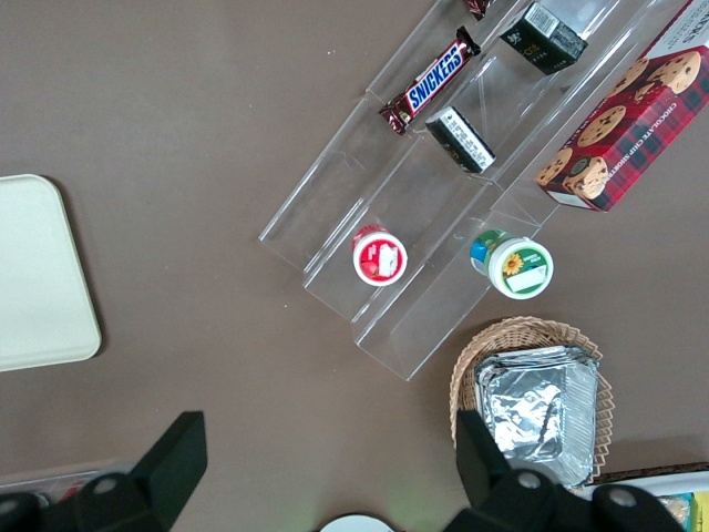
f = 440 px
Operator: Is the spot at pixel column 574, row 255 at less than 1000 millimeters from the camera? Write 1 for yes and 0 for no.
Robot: 1
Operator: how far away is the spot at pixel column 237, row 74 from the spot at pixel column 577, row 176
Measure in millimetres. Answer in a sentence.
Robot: The straight-line distance between the spot at pixel column 577, row 176 and the spot at pixel column 237, row 74 is 401 millimeters.
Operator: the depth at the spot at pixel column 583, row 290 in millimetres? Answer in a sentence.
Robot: The spot at pixel column 583, row 290 lies at roughly 628 millimeters from the camera.
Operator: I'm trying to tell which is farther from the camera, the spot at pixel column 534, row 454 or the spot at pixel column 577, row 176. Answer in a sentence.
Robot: Comparing how far the spot at pixel column 534, row 454 and the spot at pixel column 577, row 176 are from the camera, the farther is the spot at pixel column 534, row 454.
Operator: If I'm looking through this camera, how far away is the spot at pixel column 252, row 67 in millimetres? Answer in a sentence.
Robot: From where the picture was taken, the spot at pixel column 252, row 67 is about 534 millimeters away.
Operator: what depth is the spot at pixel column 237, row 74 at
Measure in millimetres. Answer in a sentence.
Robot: From the lens, the spot at pixel column 237, row 74 is about 535 millimeters away.
